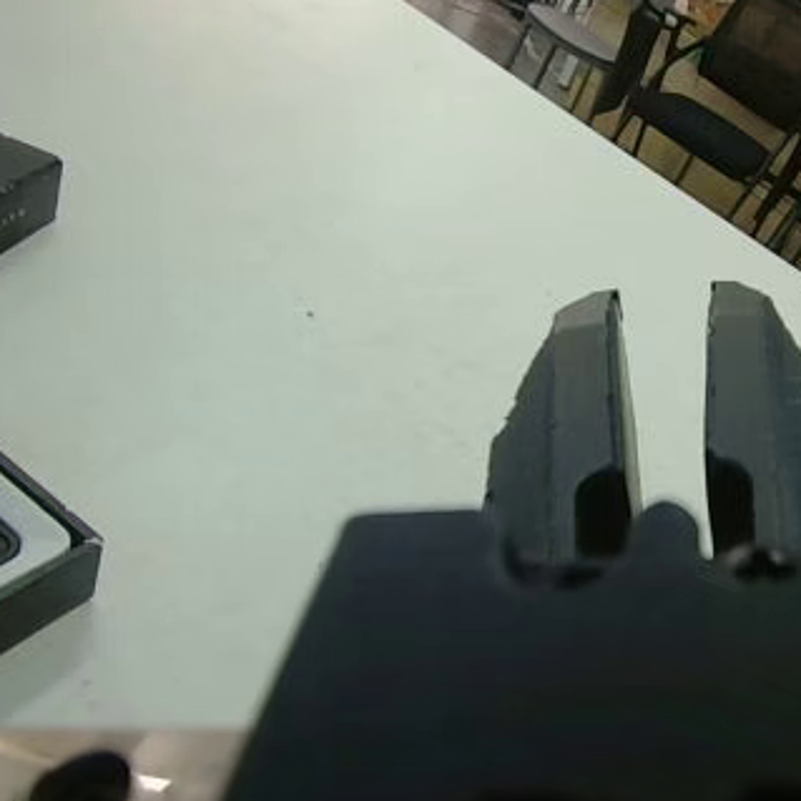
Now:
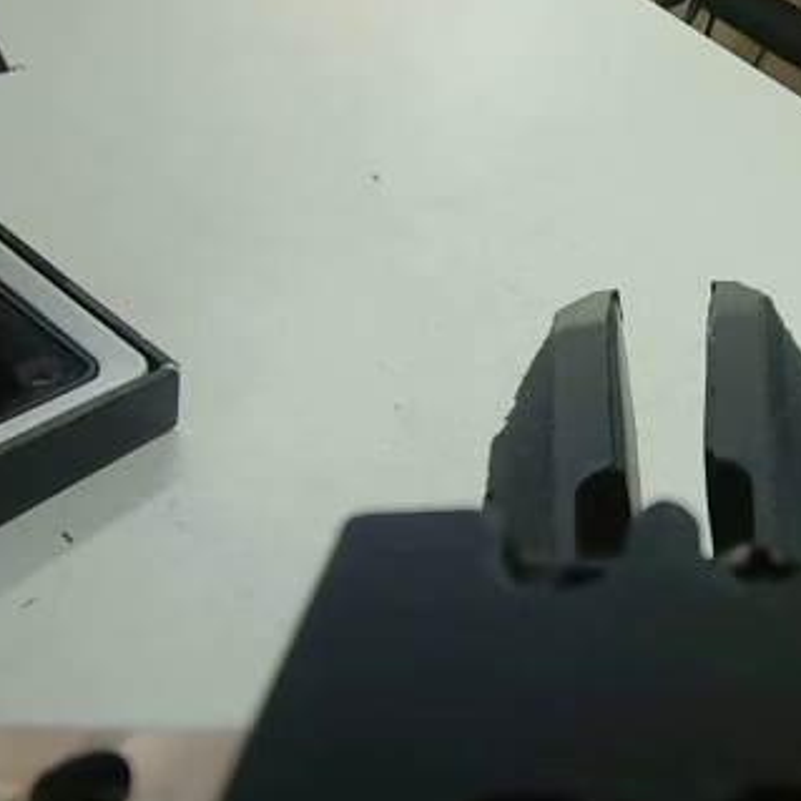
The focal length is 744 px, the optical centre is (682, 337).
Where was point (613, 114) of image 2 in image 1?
[548, 243]
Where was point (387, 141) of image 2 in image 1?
[324, 277]
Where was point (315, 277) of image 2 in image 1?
[243, 425]
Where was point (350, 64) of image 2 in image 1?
[289, 195]
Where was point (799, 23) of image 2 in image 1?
[726, 134]
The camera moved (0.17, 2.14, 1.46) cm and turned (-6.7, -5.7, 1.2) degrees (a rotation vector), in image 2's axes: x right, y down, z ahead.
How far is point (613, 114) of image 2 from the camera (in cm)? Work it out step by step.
Match in image 1: (548, 243)
Lens distortion: small
With the camera's turn undone = (548, 243) rotated by (6.7, 5.7, -1.2) degrees = (618, 157)
Parallax in y = 157 − 114 = 43 px
Pixels from centre = 157 − 337 = -180 px
Depth = (focal length × move down − pixels from centre × move ahead) ÷ parallax = (744 × 2.14 − (-180) × 1.46) ÷ 43 = (1592.16 − (-262.8)) ÷ 43 = 1854.96 ÷ 43 = 43.1 cm
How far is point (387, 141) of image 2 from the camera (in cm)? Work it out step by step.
Match in image 1: (324, 277)
Lens distortion: small
With the camera's turn undone = (324, 277) rotated by (6.7, 5.7, -1.2) degrees = (405, 199)
Parallax in y = 199 − 141 = 58 px
Pixels from centre = 199 − 337 = -138 px
Depth = (focal length × move down − pixels from centre × move ahead) ÷ parallax = (744 × 2.14 − (-138) × 1.46) ÷ 58 = (1592.16 − (-201.48)) ÷ 58 = 1793.64 ÷ 58 = 30.9 cm
